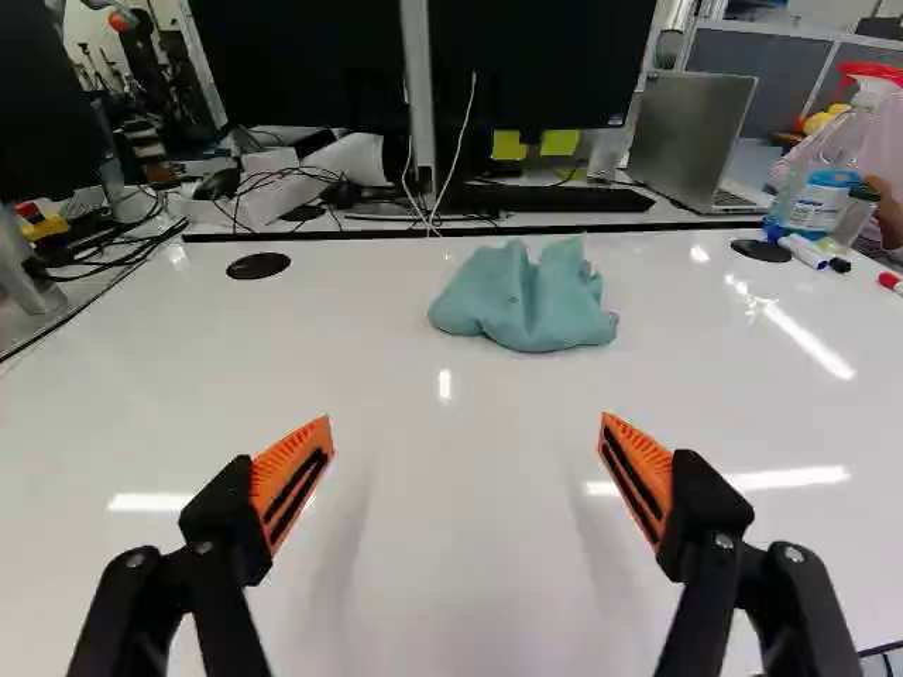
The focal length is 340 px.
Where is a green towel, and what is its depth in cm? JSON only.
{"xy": [525, 296], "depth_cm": 40.3}
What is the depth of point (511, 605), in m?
0.189
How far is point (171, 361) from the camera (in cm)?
32.8
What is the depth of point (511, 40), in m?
0.567
